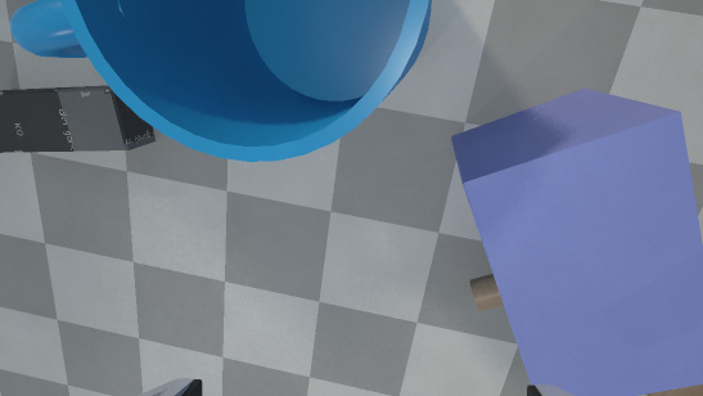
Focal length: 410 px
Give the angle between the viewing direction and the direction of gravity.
approx. 22°
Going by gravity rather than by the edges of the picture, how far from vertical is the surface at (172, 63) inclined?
approx. 0°
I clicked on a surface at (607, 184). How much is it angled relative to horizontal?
approx. 0°
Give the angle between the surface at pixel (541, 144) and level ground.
approx. 90°
